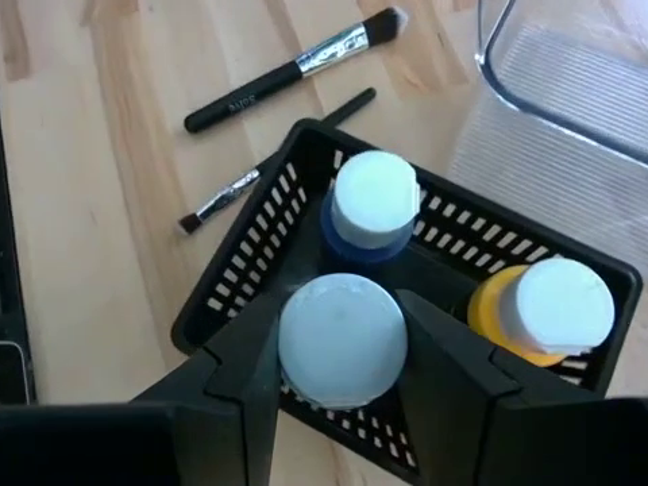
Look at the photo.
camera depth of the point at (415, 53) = 26.5 cm
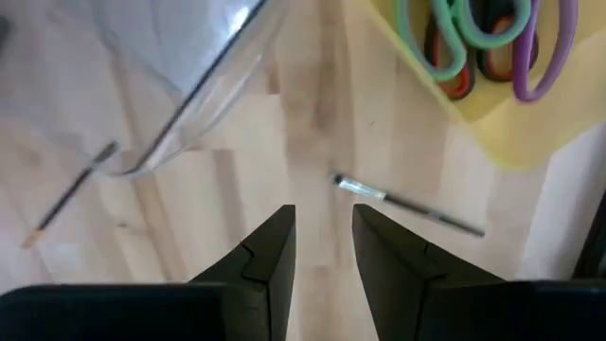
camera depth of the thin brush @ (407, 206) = 27.7 cm
